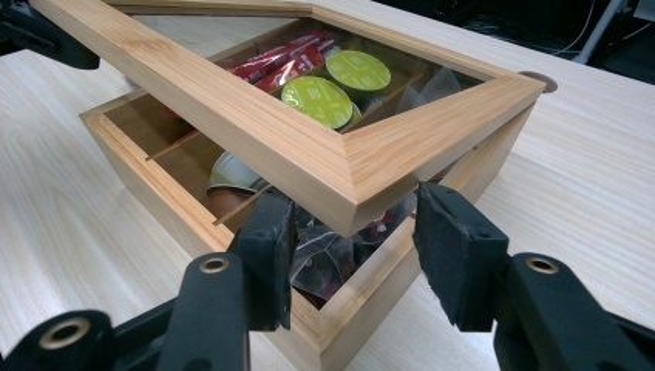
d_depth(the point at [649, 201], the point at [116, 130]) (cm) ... 5.5
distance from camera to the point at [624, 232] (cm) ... 25.3
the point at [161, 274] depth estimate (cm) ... 23.0
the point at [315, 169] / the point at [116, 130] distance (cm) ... 19.1
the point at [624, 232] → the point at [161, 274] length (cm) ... 34.1
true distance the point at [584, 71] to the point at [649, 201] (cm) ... 22.1
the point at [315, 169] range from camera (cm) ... 8.6
